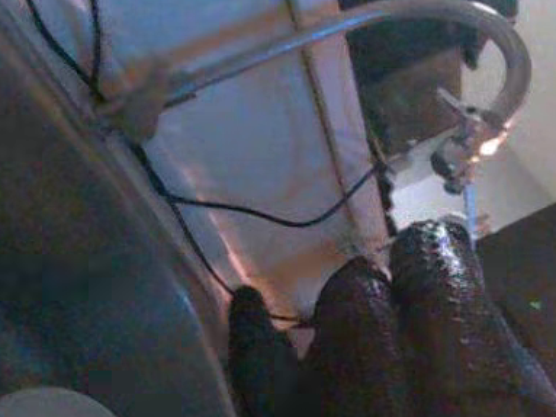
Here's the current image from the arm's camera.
Prompt: Estimate the camera's range to the point at column 447, row 241.
Response: 84 millimeters.

Prompt: What's the z-distance of the point at column 80, row 234 from the camera?
Response: 511 millimeters.

Prompt: Estimate the distance from the camera to the point at column 122, row 114.
Response: 461 millimeters.

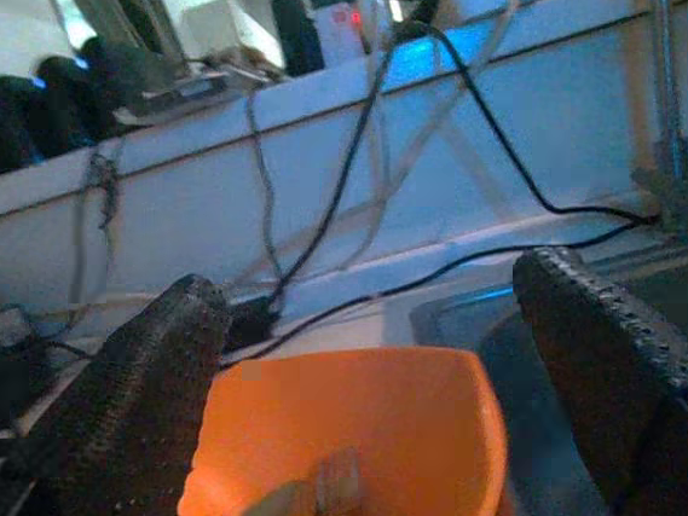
Prompt: Estimate the camera's range to the point at column 492, row 411.
Response: 193 millimeters.

Prompt: What's the z-distance of the point at column 618, row 63 from the camera?
Response: 443 millimeters.

Prompt: Estimate the distance from the camera to the point at column 428, row 21.
Response: 454 millimeters.

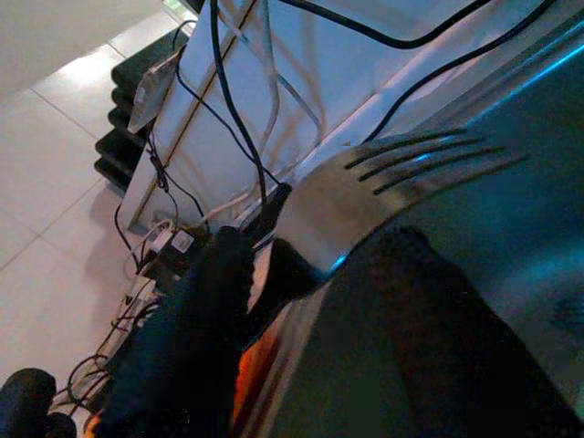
Prompt: Estimate the camera's range to the point at column 329, row 236.
Response: 92 millimeters.

Prompt: What's the z-distance of the point at column 314, row 245 from the camera?
Response: 94 millimeters.

Prompt: Estimate the distance from the camera to the point at column 342, row 20.
Response: 270 millimeters.

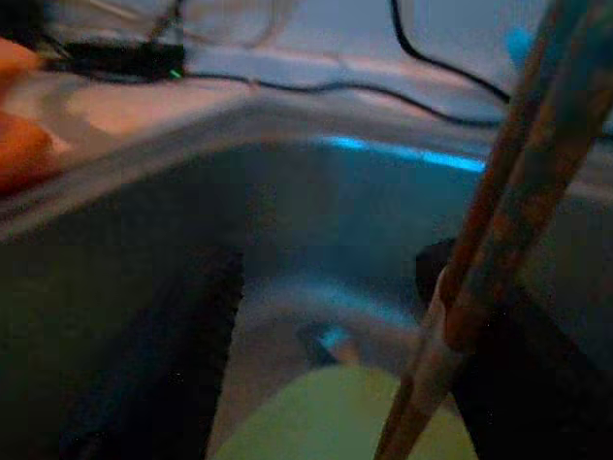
Prompt: Estimate the camera's range to the point at column 467, row 47.
Response: 317 millimeters.

Prompt: What's the z-distance of the point at column 375, row 168 from the camera?
Response: 311 millimeters.

Prompt: Estimate the distance from the camera to the point at column 265, row 32.
Response: 415 millimeters.

